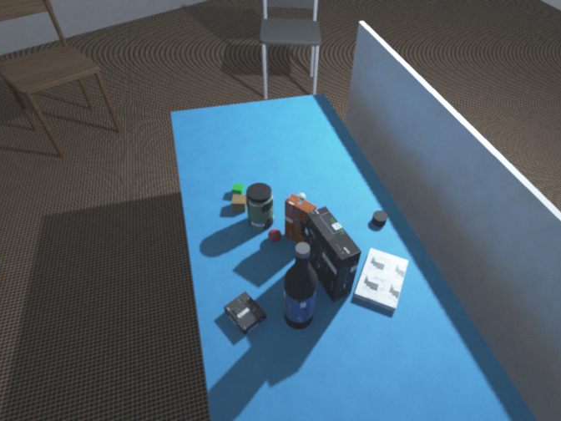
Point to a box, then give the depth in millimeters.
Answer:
[296,217], 1072 millimeters

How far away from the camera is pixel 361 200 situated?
128.2cm

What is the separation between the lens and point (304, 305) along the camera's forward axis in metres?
0.88

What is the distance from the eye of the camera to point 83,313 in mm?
1724

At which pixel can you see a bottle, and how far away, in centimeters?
(300, 290), 82.8 centimeters

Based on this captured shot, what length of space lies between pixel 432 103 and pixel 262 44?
1775 millimetres

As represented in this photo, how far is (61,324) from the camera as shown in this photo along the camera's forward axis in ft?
5.55

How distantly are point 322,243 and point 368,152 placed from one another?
3.014 feet

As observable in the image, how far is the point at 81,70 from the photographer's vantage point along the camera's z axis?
227.4 cm

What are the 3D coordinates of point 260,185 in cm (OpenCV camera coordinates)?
(-5.9, -7.7, 113.4)

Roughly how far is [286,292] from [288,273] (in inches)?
2.17

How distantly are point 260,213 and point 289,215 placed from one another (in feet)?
0.31

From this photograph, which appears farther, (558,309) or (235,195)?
(235,195)

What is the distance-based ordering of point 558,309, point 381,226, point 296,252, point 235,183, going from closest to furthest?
point 296,252
point 558,309
point 381,226
point 235,183

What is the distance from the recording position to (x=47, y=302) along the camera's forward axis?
176.4 cm

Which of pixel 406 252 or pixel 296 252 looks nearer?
pixel 296 252

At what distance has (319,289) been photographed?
1046mm

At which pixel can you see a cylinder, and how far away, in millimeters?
(379, 218), 1186 millimeters

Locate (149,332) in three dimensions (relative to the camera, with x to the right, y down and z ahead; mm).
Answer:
(-560, 527, 1655)

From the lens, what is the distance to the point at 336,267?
91.4 centimetres
